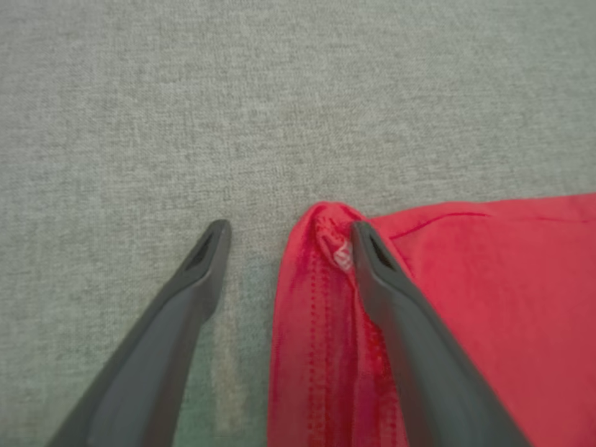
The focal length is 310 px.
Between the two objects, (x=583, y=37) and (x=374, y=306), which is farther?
(x=583, y=37)

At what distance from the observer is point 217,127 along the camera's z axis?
0.104 meters

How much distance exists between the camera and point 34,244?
8.7 centimetres

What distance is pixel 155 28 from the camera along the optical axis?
11.2 cm

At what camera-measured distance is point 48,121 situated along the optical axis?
9.7cm

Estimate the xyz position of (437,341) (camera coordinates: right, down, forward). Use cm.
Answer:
(2.9, 2.5, 6.6)

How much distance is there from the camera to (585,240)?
0.364 feet

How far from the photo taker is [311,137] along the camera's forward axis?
0.108m

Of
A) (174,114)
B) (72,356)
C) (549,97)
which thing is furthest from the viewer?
(549,97)

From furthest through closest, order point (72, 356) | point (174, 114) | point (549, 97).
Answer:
point (549, 97) → point (174, 114) → point (72, 356)

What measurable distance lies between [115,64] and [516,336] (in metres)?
0.166

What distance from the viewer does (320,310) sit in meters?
0.094

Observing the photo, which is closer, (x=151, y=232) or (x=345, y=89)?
(x=151, y=232)

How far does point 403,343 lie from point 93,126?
0.376 ft

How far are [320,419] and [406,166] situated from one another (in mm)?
86

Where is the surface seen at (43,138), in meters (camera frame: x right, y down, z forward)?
(-0.086, -0.029, 0.095)

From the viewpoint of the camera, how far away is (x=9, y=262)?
8.5 centimetres

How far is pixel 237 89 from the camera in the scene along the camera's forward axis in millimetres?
109

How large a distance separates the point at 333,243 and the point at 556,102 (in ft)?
0.392

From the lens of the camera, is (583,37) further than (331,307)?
Yes

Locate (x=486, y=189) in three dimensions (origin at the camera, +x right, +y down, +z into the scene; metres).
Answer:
(0.068, -0.013, 0.112)

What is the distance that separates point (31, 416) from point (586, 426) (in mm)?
163

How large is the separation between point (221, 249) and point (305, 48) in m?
0.087
